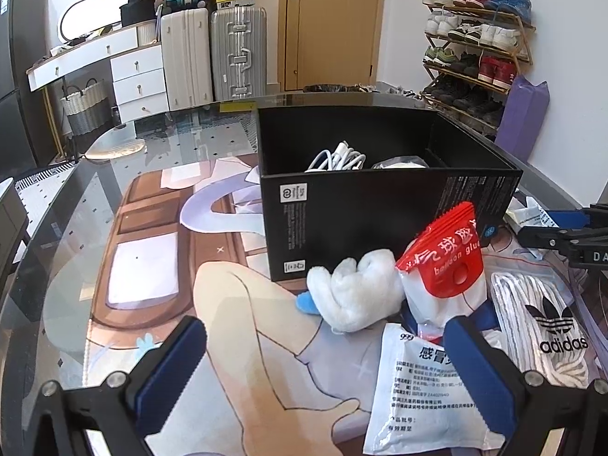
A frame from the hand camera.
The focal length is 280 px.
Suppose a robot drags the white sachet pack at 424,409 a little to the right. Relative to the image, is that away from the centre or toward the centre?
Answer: away from the centre
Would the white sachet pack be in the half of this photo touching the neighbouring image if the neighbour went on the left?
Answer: no
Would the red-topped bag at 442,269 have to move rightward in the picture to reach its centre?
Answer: no
